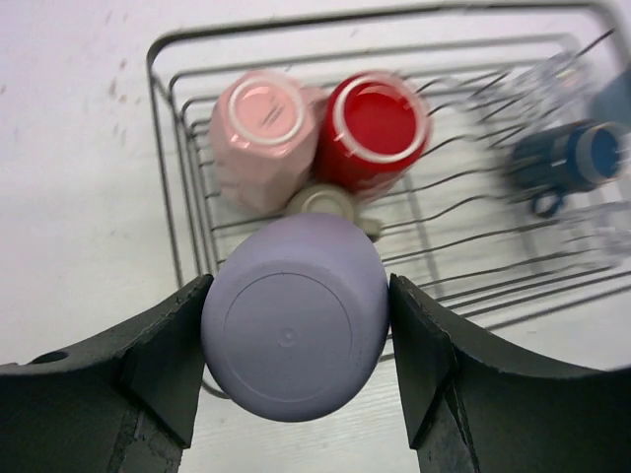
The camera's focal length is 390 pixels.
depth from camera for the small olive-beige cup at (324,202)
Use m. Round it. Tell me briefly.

0.30 m, roughly.

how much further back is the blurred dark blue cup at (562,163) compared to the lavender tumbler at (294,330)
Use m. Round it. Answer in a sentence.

It's 0.22 m deeper.

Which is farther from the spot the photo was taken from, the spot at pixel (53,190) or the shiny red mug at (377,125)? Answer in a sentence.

That's the spot at pixel (53,190).

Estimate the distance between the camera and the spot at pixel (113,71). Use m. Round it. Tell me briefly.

0.37 m from the camera.

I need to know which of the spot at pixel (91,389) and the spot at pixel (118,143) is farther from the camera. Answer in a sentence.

The spot at pixel (118,143) is the more distant one.

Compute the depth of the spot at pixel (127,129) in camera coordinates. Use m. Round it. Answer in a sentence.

The depth is 0.36 m.

